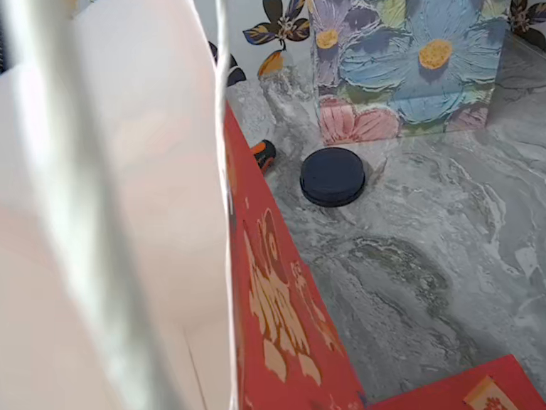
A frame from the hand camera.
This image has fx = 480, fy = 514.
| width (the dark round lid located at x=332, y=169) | 7.8cm |
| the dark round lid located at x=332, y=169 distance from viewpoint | 60.3cm |
